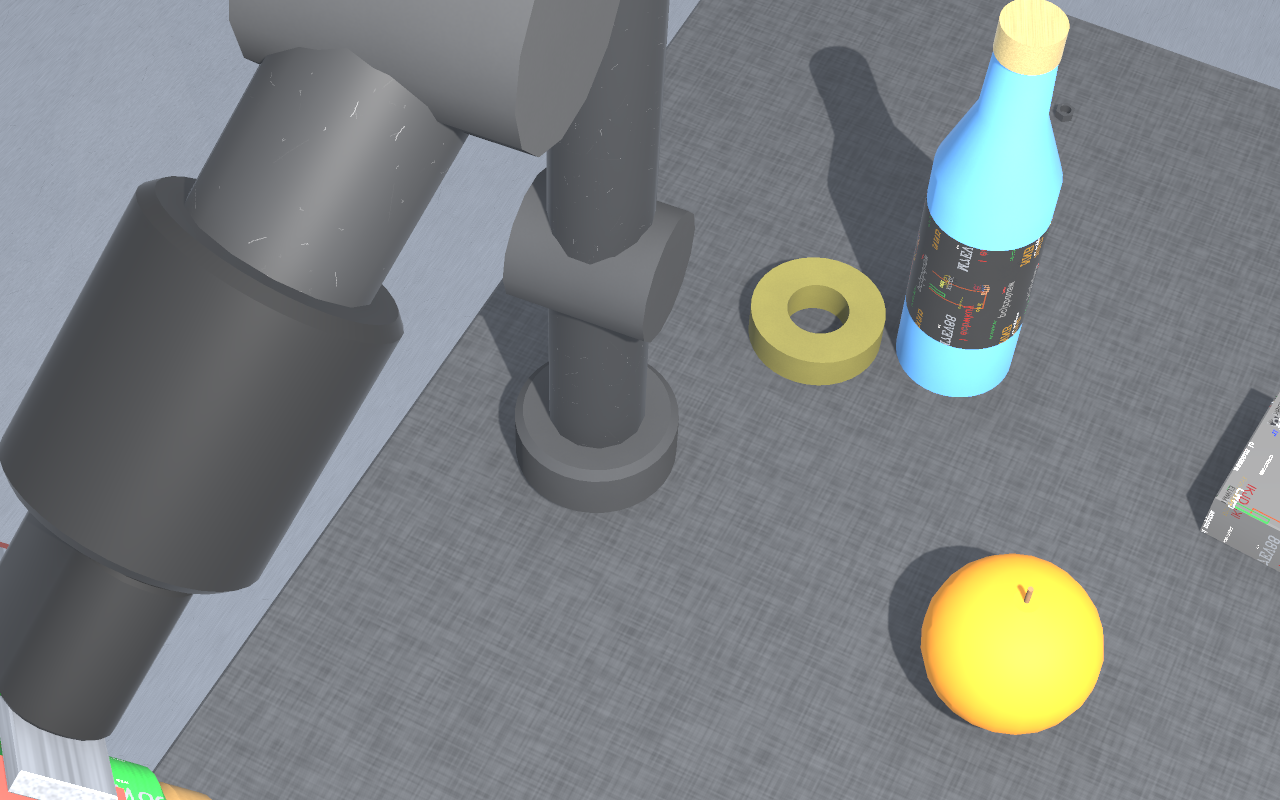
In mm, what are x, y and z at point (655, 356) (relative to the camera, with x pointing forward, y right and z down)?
(1067, 8, -22)

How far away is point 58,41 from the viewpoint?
7.775 feet

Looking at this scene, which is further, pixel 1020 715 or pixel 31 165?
pixel 31 165

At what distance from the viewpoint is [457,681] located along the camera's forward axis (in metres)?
0.95

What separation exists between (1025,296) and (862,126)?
0.20 metres

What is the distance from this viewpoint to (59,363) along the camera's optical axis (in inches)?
17.72

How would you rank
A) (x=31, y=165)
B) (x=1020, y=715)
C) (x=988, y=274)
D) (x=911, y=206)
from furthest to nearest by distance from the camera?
(x=31, y=165)
(x=911, y=206)
(x=988, y=274)
(x=1020, y=715)

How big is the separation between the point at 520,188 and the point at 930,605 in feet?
4.56

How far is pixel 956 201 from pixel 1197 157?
27.2cm

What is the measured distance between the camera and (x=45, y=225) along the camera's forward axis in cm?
220.7

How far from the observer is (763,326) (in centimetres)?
105.6

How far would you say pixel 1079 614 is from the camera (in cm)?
90.3

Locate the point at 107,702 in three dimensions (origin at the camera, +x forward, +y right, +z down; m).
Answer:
(0.463, -0.119, 0.068)

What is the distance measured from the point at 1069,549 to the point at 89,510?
650 millimetres

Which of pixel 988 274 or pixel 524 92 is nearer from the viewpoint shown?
pixel 524 92

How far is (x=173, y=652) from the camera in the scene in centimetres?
190.8

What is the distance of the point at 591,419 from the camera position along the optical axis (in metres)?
0.97

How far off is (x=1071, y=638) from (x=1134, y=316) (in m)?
0.26

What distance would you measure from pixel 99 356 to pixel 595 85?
0.39 meters

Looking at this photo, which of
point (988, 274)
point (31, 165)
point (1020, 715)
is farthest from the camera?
point (31, 165)

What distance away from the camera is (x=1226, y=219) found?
1.13 m

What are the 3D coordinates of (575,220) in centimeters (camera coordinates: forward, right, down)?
(86.2, -2.7, -7.5)

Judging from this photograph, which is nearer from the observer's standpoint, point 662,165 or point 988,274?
point 988,274
